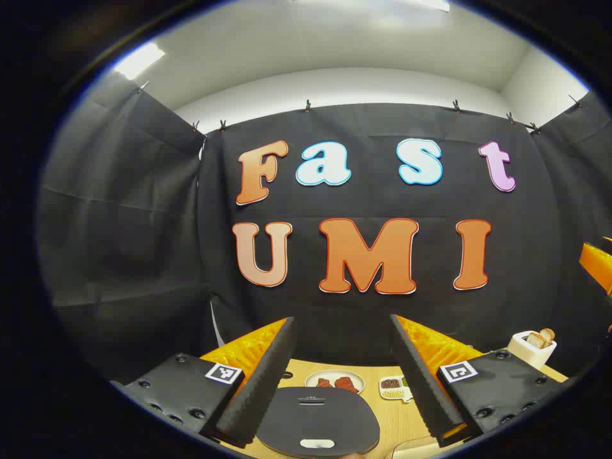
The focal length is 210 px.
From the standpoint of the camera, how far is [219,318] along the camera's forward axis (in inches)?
39.25

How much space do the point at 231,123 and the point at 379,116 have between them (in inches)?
36.72

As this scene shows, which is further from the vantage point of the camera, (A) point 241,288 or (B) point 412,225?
(A) point 241,288

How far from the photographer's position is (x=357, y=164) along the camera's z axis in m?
0.776

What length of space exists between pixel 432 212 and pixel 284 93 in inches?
47.23

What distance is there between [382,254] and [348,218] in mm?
201

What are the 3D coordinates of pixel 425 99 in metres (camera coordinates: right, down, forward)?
(0.630, -0.849, 0.777)

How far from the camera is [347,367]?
629 millimetres

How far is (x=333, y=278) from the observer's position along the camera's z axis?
0.749m

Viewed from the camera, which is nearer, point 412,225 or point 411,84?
point 412,225

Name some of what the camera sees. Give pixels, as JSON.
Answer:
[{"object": "white chopstick holder", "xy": [532, 349]}, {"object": "wooden table", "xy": [398, 424]}, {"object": "dark rice cooker lid", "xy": [318, 417]}]

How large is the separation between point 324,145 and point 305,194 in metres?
0.274

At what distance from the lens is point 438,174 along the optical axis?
2.087 ft

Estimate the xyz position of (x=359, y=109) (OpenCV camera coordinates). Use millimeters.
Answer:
(236, -671, 811)

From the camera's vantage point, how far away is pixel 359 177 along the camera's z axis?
76.5 cm

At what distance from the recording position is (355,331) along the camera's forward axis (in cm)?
69.2

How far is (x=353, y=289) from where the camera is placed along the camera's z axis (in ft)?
2.359
